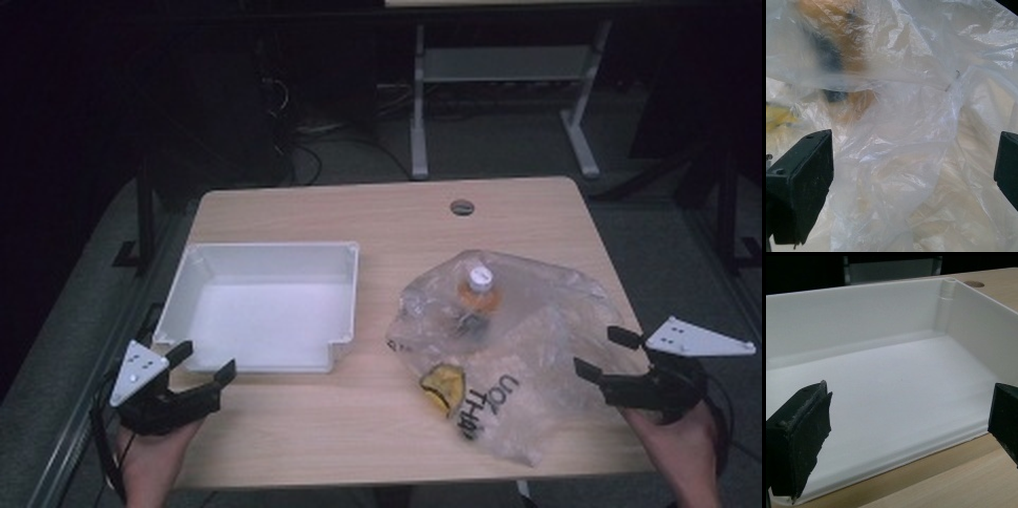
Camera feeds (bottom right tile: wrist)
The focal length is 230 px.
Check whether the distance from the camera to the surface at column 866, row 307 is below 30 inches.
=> Yes
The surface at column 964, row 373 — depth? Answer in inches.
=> 11.4 inches
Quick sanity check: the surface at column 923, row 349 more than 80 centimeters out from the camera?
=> No
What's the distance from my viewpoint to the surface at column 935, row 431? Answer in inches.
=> 8.7 inches
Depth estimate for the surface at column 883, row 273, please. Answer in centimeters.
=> 173.0 centimeters
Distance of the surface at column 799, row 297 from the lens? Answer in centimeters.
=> 26.8 centimeters
